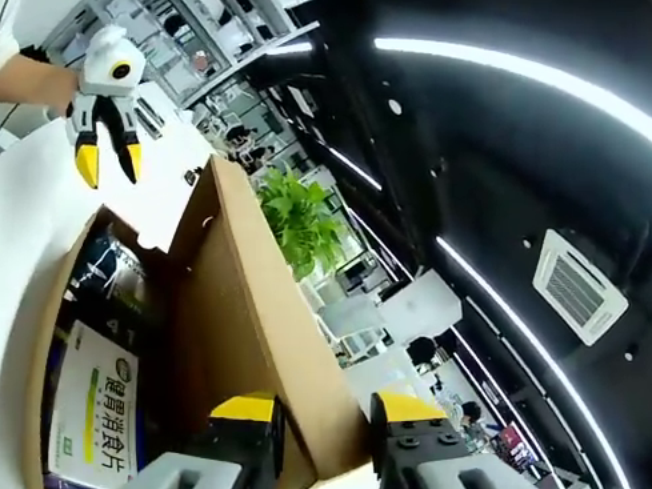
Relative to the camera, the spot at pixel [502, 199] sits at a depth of two hundred thirty-seven centimetres.
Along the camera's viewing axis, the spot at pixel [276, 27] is one hundred ninety-seven centimetres out.
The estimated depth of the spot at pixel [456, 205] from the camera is three hundred thirty-two centimetres.
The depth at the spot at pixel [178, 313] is twenty-eight centimetres.
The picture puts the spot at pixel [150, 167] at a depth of sixty-two centimetres.
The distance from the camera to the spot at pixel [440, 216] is three hundred ninety-one centimetres.
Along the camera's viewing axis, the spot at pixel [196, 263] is thirty centimetres out.
